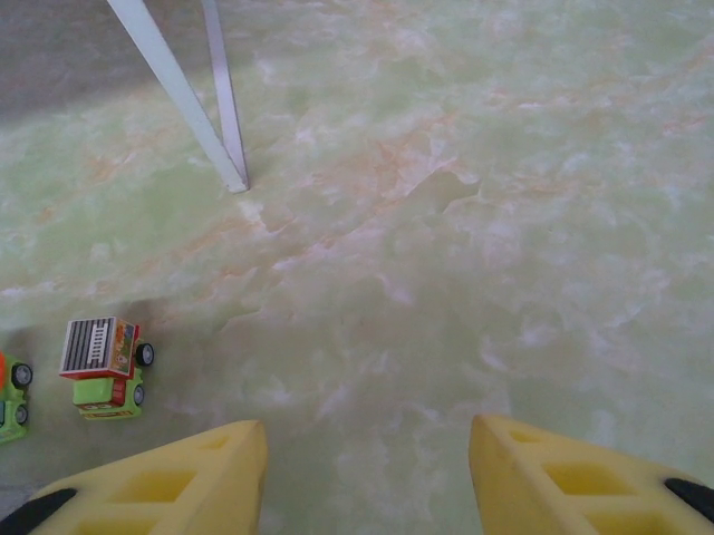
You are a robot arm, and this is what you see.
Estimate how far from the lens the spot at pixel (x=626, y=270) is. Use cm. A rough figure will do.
Its depth is about 25 cm.

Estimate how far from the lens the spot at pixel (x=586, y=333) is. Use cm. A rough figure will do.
Its depth is about 24 cm.

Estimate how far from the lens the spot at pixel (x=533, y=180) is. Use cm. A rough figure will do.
Its depth is about 28 cm.

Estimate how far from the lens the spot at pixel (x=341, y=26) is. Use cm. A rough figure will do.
Its depth is about 35 cm.

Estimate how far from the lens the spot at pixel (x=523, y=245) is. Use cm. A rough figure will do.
Its depth is about 26 cm.

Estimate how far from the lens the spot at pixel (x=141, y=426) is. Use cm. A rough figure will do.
Its depth is about 24 cm.

